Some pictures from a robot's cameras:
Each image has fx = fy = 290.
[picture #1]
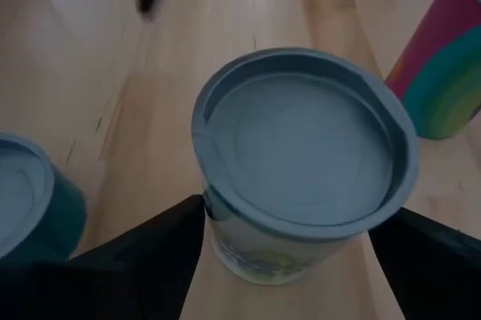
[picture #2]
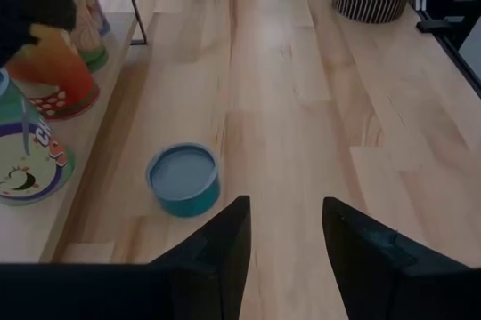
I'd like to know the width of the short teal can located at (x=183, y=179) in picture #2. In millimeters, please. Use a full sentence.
To fit around the short teal can located at (x=183, y=179) in picture #2, the fingers should spread 59 millimeters.
